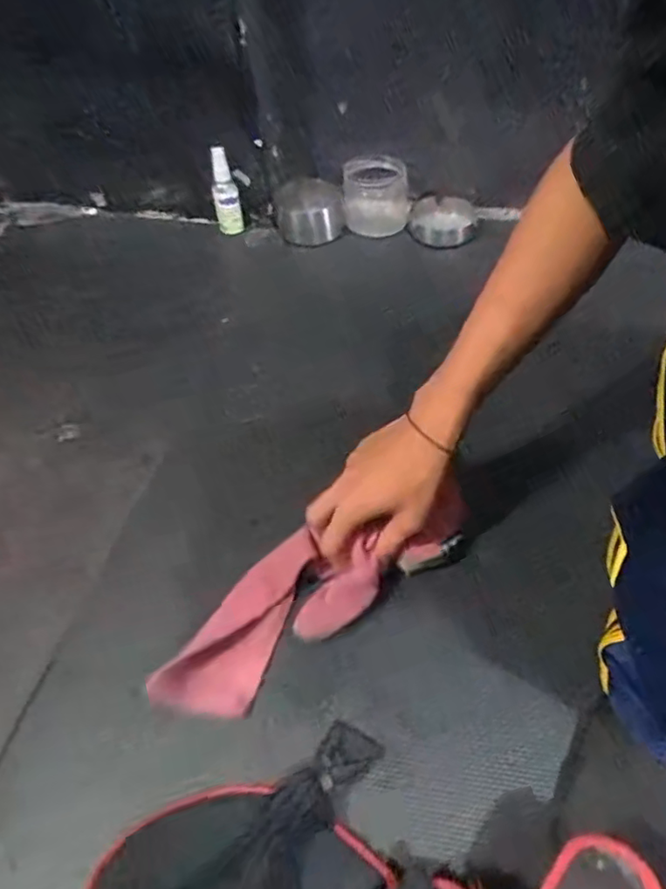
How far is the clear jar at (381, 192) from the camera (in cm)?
87.0
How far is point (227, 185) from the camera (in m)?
0.825
